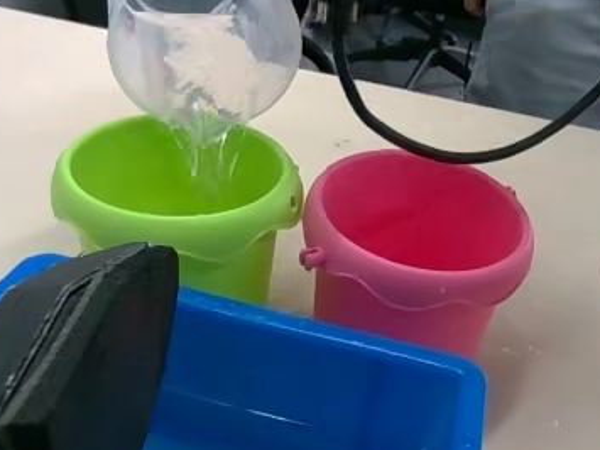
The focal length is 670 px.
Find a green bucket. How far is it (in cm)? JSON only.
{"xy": [180, 198], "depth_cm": 37.2}
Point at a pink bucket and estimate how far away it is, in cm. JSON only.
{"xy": [418, 244], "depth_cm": 37.0}
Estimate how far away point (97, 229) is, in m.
0.280
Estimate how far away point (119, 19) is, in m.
0.294
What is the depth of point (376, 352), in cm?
25.4
